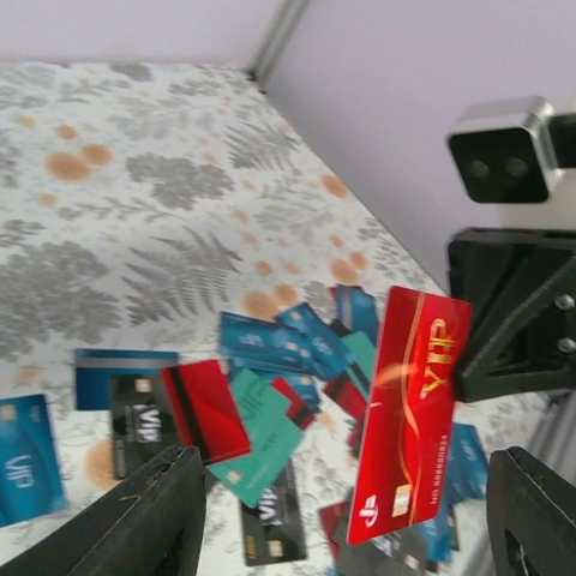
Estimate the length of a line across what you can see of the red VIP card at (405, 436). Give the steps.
True size ≈ 8.4 cm
Opposite edges: (390, 532), (430, 294)
Size in pixels = √((430 − 390)² + (532 − 294)²) = 241 px
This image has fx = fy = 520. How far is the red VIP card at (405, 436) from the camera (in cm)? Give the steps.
Distance from the camera = focal length × true size / size in pixels = 520 × 8.4 / 241 = 18.1 cm
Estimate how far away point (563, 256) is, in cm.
22.1
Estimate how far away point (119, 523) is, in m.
0.06
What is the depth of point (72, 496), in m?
0.35
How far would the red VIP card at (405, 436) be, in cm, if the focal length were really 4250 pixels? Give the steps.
Distance from the camera = focal length × true size / size in pixels = 4250 × 8.4 / 241 = 148.1 cm
